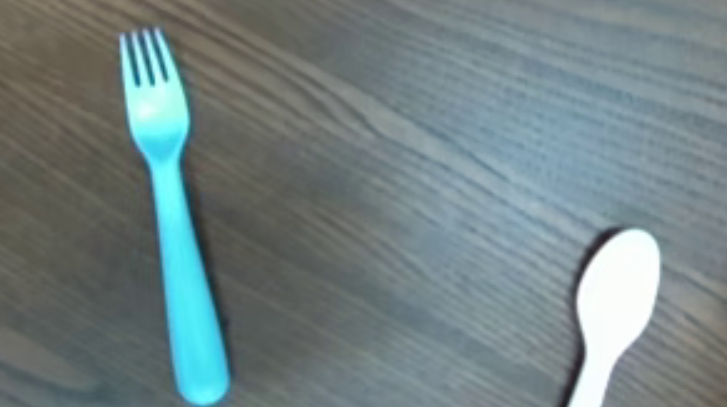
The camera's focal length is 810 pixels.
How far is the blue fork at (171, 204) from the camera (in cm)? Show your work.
Physical size ≈ 15.9 cm
Edges: (145, 30), (202, 405)
Apparent size = √((202 - 145)² + (405 - 30)²) = 379 px
Distance from the camera = focal length · physical size / apparent size = 810 · 15.9 / 379 = 34.0 cm
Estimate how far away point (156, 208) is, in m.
0.349
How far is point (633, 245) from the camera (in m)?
0.348
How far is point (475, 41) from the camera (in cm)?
36.1
